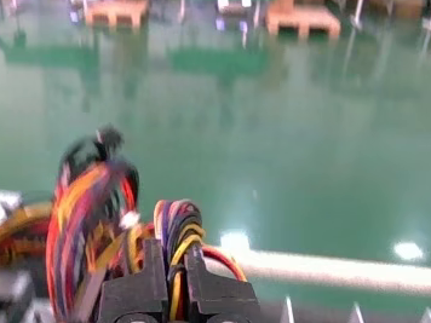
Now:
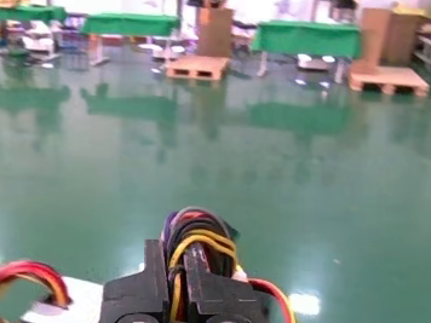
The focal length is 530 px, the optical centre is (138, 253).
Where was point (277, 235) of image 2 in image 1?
[201, 175]
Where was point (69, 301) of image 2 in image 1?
out of view
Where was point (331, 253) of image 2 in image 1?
[251, 189]
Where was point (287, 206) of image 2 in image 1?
[210, 147]
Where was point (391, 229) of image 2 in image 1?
[307, 164]
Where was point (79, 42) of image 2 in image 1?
out of view
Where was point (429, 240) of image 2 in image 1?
[341, 172]
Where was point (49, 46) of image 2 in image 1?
out of view
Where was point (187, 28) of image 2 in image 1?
out of view
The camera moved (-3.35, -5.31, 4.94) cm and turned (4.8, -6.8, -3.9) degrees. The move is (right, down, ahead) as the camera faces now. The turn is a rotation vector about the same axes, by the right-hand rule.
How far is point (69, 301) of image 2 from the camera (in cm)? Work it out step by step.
In image 1: out of view, so can't triangulate
Depth ≈ 47.7 cm
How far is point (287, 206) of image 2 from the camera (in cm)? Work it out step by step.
In image 1: (210, 147)
Lens distortion: small
With the camera's turn undone = (210, 147) rotated by (-4.8, 6.8, 3.9) degrees = (280, 198)
Shift in y = 198 − 206 = -8 px, too small to triangulate
Depth ≈ 311.5 cm
